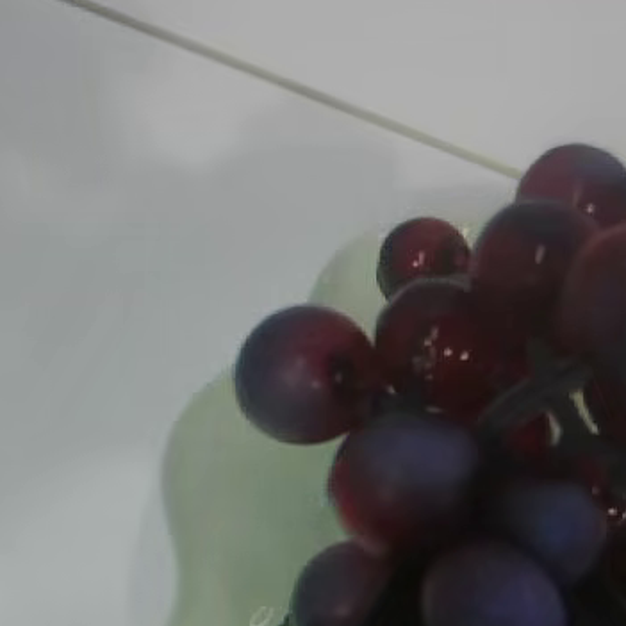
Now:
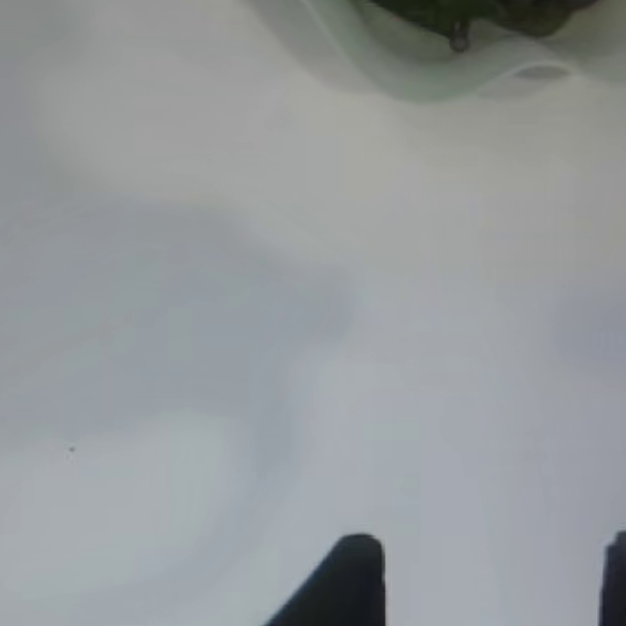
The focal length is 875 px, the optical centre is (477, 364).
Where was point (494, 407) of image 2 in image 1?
out of view
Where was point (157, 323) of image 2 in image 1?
out of view
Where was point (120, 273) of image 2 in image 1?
out of view
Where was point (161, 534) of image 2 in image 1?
out of view
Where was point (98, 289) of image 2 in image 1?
out of view
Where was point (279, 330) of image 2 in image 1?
out of view
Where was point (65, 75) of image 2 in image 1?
out of view
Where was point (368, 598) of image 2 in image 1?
on the gripper
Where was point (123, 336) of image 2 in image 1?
out of view
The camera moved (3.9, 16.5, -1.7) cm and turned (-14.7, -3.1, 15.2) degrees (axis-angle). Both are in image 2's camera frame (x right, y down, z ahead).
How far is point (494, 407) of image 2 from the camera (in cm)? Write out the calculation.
Same point in image 1: out of view, so can't triangulate
Depth by eye ≈ 29.1 cm
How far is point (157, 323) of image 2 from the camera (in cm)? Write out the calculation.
Same point in image 1: out of view, so can't triangulate
Depth by eye ≈ 27.7 cm
